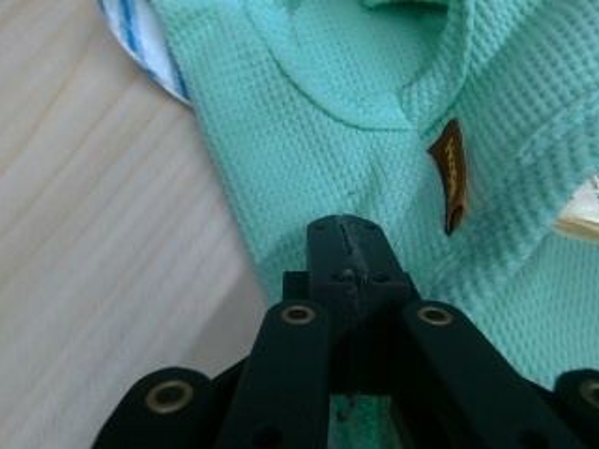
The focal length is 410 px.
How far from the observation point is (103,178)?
0.121 meters

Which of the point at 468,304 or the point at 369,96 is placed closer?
the point at 468,304

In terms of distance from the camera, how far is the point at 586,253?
97 millimetres

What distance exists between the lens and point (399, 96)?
0.112 m

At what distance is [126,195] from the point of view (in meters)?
0.119

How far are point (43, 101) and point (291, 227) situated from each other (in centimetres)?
9.3

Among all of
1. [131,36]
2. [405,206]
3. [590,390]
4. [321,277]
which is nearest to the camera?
[590,390]

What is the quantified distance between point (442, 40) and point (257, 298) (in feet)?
0.298

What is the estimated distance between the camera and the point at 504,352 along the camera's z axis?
9.0 cm

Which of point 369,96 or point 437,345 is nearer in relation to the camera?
point 437,345

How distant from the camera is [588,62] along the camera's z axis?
0.100 metres

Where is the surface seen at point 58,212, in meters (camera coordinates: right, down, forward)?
(-0.069, -0.003, 0.117)

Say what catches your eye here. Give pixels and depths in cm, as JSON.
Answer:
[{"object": "brown tag", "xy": [450, 173], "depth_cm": 10.1}]

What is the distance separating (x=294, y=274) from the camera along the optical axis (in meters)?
0.088

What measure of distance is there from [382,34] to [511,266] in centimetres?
7.9

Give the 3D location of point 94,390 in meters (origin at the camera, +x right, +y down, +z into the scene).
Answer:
(-0.052, 0.042, 0.103)

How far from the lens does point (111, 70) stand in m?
0.133

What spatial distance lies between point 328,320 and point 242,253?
50 millimetres
